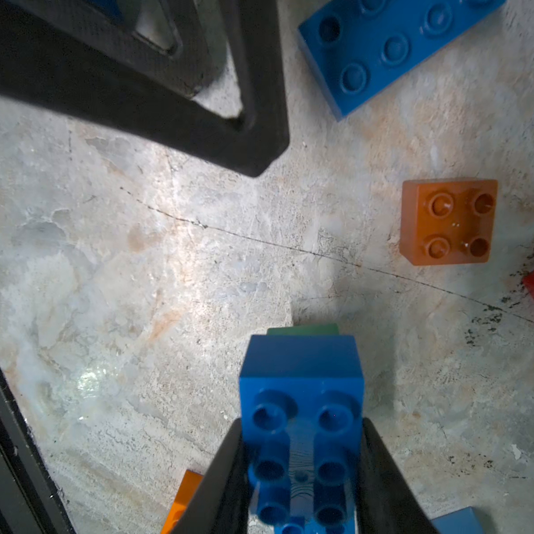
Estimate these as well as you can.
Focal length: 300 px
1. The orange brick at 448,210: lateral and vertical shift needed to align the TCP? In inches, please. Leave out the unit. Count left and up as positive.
(-2.3, 2.1)
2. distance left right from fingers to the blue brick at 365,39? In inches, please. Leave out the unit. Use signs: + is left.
-0.9
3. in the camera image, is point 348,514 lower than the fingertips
yes
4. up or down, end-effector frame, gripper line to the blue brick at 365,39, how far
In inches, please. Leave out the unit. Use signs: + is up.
4.2
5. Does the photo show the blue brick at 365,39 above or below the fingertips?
above
